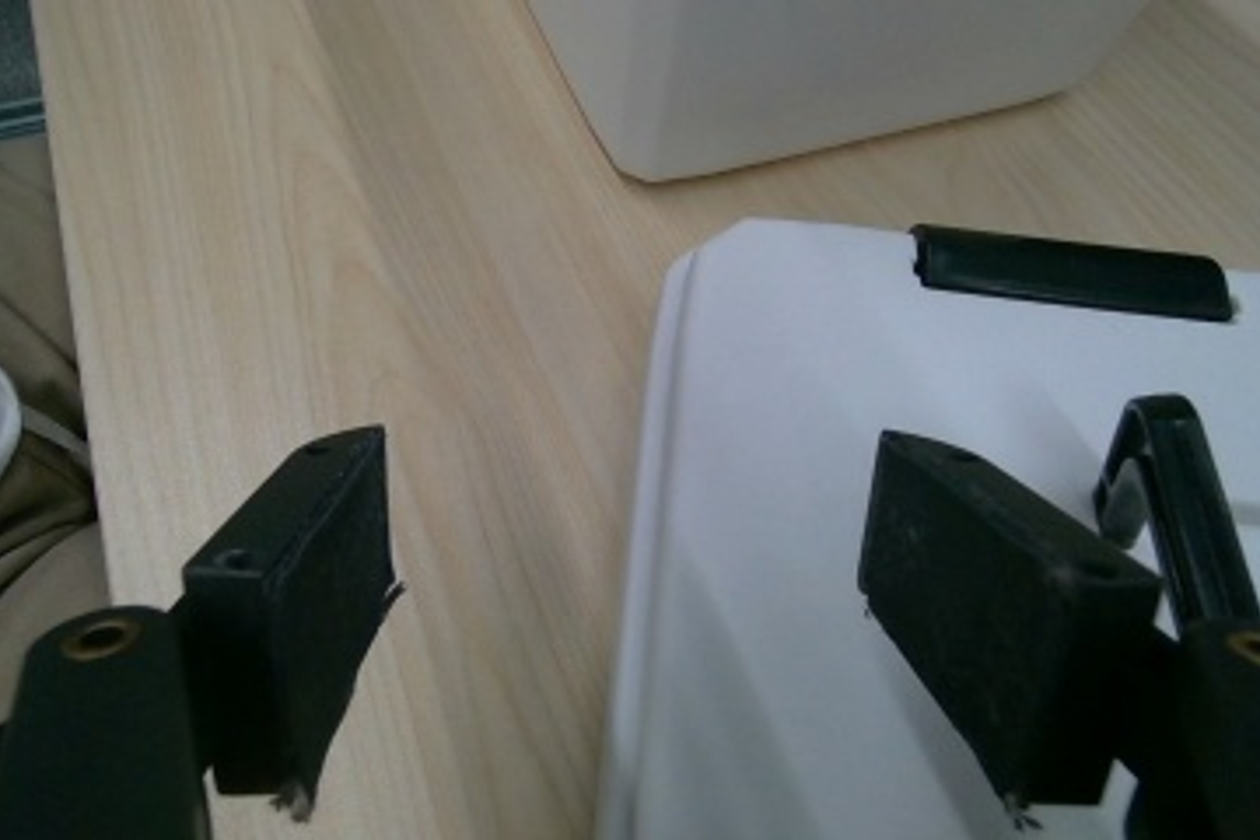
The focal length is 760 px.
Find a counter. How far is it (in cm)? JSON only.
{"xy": [337, 264], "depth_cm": 20.4}
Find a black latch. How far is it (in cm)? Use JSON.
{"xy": [1069, 271], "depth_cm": 16.7}
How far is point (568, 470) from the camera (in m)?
0.177
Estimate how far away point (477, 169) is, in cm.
22.1
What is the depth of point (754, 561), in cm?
13.9
